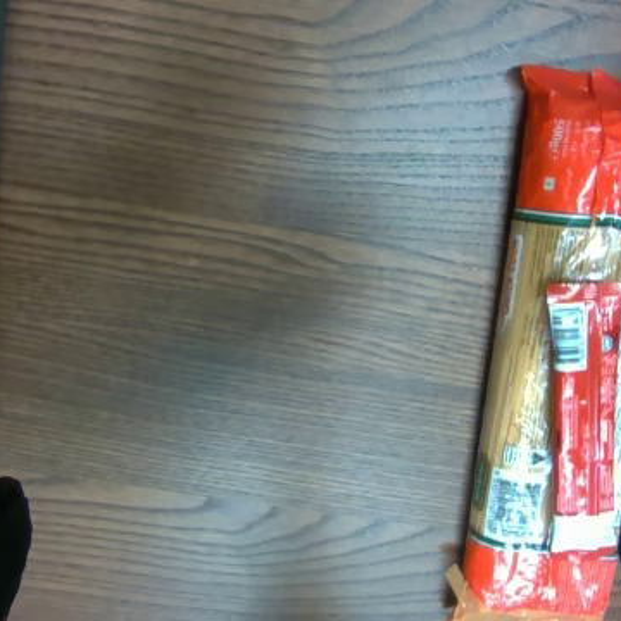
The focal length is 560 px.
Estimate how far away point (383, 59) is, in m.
0.265
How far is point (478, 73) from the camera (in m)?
0.267
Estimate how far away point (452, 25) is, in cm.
26.1
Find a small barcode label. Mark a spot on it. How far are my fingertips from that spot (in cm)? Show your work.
Where the fingertips would meet: at (311, 510), depth: about 9.5 cm
Small barcode label: at (568, 313), depth: about 25.7 cm
Forward = object depth - fingertip depth = 25.7 - 9.5 = 16.2 cm
Right of the fingertips: about 11.7 cm
Down from the fingertips: about -3.3 cm
Straight-line distance = sqrt(forward^2 + right^2 + down^2) = sqrt(16.2^2 + 11.7^2 + (-3.3)^2) = 20.3 cm
